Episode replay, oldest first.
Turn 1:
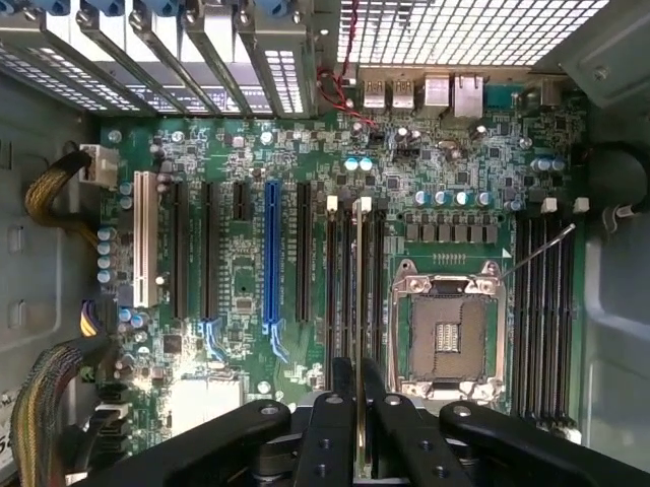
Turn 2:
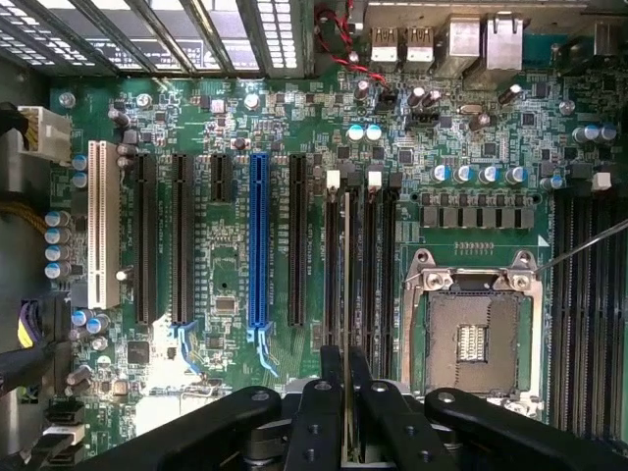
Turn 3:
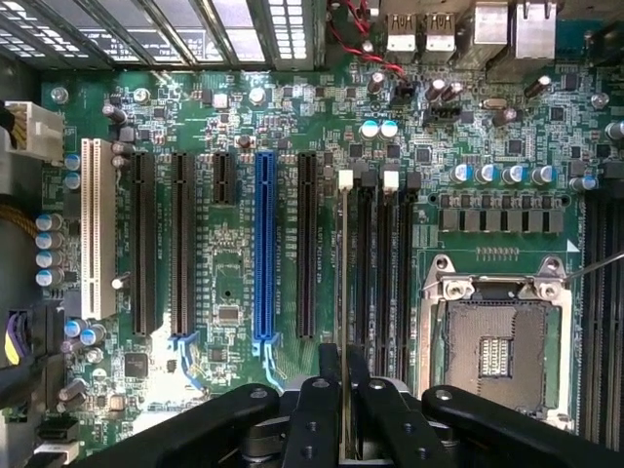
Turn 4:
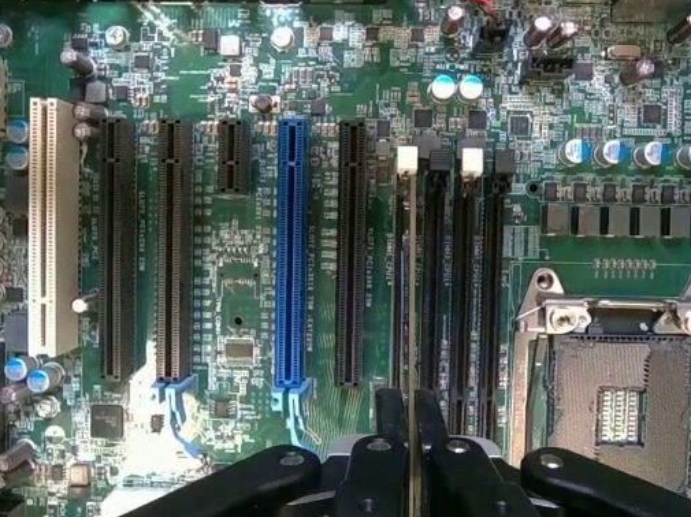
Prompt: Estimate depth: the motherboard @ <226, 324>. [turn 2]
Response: about 0.211 m

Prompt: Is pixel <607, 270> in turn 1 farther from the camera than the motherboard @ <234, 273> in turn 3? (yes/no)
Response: yes

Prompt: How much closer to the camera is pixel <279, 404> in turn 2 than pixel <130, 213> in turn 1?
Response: 0.161 m

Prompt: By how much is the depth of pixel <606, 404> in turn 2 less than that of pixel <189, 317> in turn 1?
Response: 0.056 m

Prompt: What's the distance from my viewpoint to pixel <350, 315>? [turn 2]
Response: about 0.209 m

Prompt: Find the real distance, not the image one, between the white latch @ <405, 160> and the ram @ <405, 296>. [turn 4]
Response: about 0.048 m

